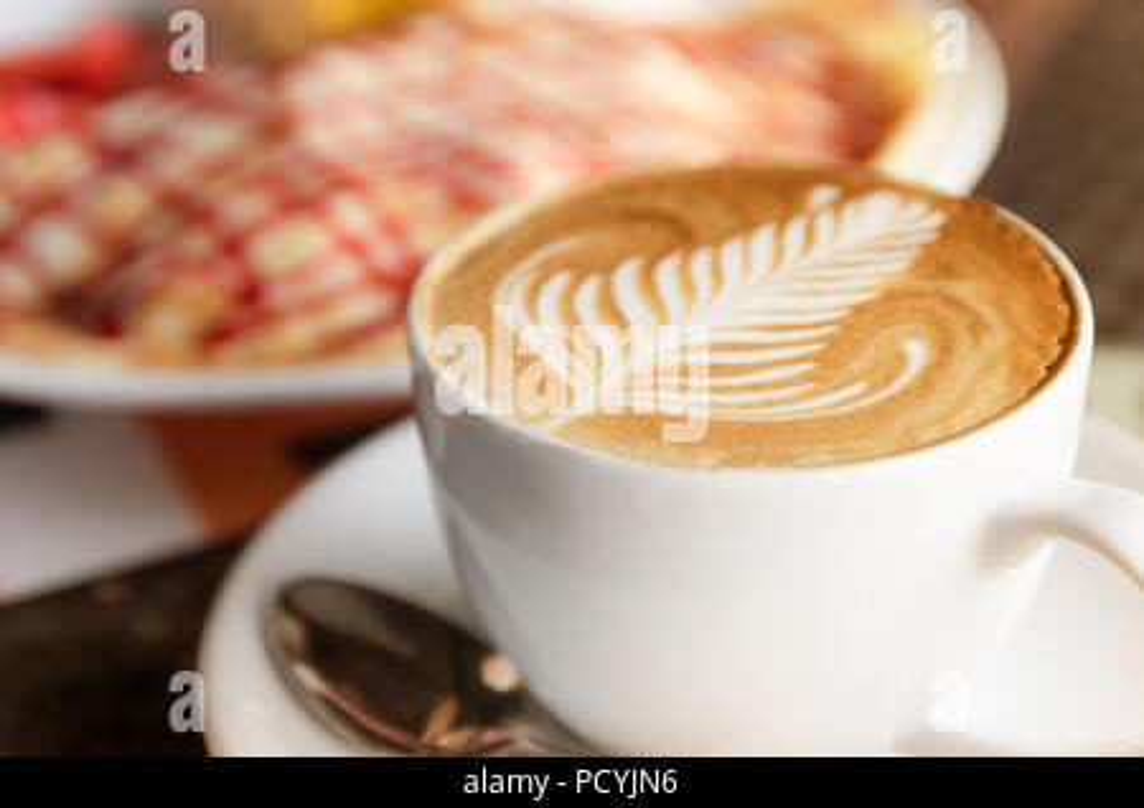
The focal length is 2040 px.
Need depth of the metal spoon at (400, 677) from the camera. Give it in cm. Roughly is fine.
29
